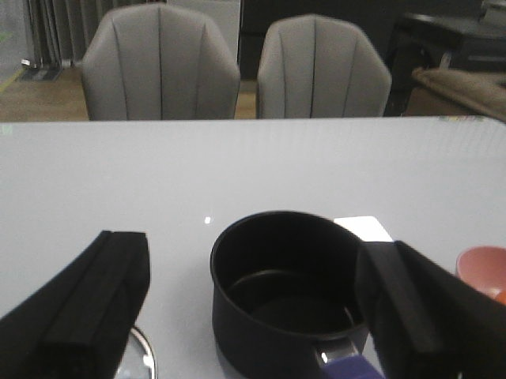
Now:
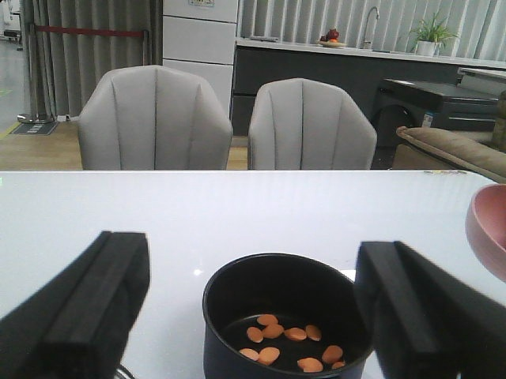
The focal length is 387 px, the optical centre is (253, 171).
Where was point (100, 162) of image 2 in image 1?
[106, 111]
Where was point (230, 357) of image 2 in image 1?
[238, 318]
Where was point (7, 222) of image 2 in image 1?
[15, 177]
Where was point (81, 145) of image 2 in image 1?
[85, 93]
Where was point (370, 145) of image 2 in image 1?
[384, 89]
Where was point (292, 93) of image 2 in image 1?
[303, 32]
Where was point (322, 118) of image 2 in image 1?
[334, 61]
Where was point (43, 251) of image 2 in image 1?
[52, 206]
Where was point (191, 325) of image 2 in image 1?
[200, 280]
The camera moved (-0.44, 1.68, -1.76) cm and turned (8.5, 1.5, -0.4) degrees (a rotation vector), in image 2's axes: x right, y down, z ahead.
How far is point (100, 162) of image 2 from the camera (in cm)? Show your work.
In image 1: (106, 111)
Lens distortion: small
Corrected for the turn = (106, 111) rotated by (-8.5, -1.5, 0.4) degrees = (96, 168)
Parallax in y = 168 − 162 = 6 px, too small to triangulate
Depth by eye ≈ 122.9 cm
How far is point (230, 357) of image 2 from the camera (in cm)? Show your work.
In image 1: (238, 318)
Lens distortion: small
Corrected for the turn = (238, 318) rotated by (-8.5, -1.5, 0.4) degrees = (225, 388)
Parallax in y = 388 − 357 = 31 px
Pixels from centre = 388 − 171 = 217 px
Depth = (focal length × move down − pixels from centre × move ahead) ÷ parallax = (387 × 1.68 − 217 × (-1.76)) ÷ 31 = (650.16 − (-381.92)) ÷ 31 = 1032.08 ÷ 31 = 33.3 cm
